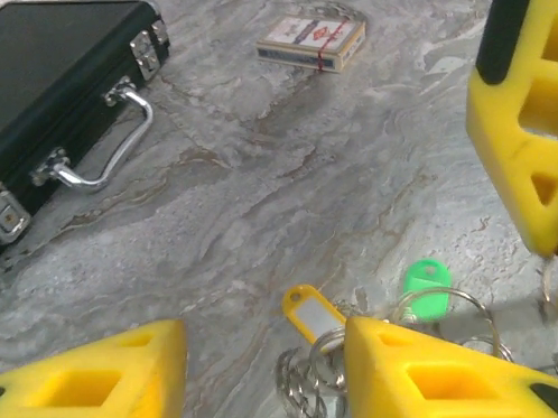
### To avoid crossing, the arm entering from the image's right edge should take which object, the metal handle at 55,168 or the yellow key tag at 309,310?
the yellow key tag

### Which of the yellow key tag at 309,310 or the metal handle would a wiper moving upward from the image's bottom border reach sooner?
the yellow key tag

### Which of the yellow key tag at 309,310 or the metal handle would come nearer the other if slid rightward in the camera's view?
the metal handle

